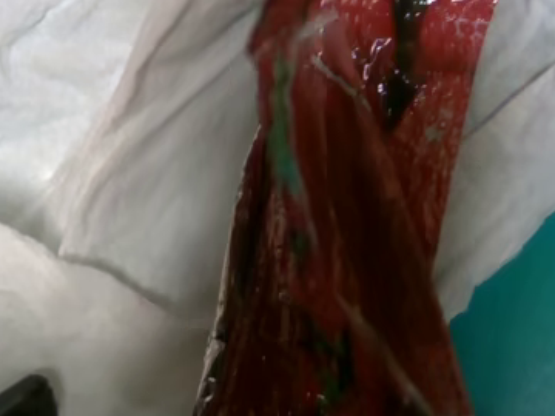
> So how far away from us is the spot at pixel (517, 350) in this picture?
9.5 centimeters
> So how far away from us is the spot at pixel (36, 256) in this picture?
8.5 centimeters
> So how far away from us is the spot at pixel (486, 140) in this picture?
7.7 centimeters
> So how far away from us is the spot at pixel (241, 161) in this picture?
8.4 centimeters
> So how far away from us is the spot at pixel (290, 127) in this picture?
7.4 centimeters
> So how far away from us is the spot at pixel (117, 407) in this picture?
9.1 centimeters
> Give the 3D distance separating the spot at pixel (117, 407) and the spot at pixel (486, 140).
7.8 centimeters
